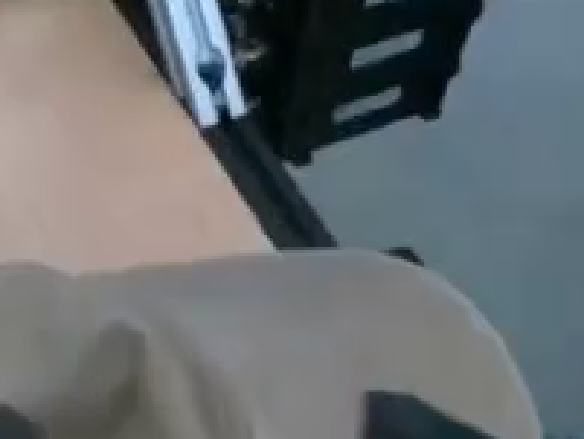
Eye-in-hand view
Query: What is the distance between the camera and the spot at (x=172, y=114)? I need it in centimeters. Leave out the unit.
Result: 32.0
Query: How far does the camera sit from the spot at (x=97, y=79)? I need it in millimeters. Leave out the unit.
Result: 325
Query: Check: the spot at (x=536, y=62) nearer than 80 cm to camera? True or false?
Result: false
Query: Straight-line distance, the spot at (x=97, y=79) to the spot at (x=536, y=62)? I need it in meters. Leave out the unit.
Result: 1.035
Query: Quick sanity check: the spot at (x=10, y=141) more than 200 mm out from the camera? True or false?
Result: true
